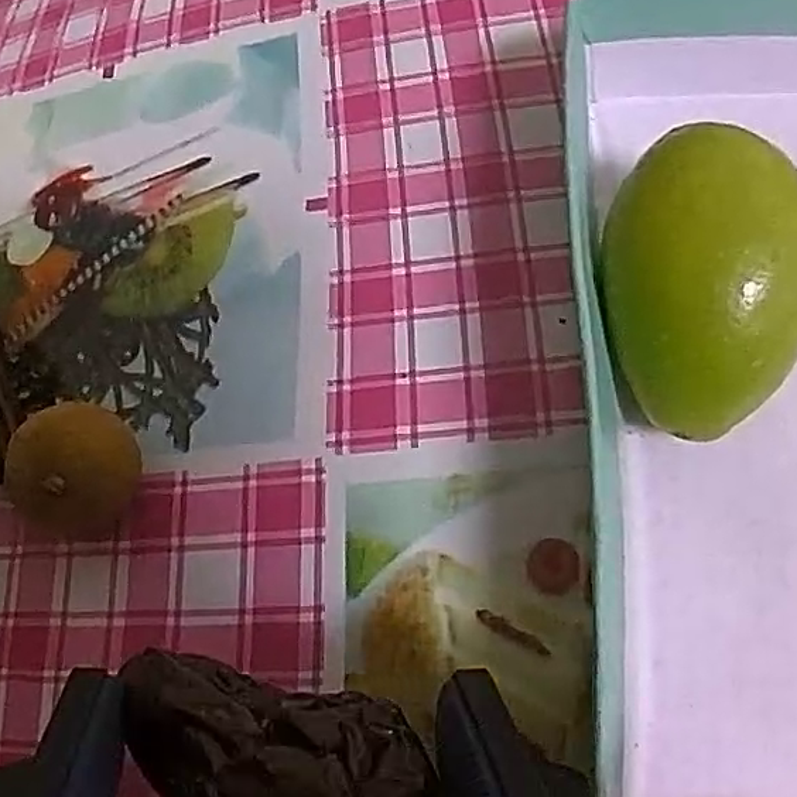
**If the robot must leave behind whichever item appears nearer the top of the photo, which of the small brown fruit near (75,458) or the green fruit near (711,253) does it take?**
The small brown fruit.

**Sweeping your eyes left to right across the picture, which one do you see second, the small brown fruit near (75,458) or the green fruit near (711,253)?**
The green fruit.

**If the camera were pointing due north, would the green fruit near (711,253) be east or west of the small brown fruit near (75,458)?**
East.

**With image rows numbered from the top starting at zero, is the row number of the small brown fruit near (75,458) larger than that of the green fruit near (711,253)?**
Yes.

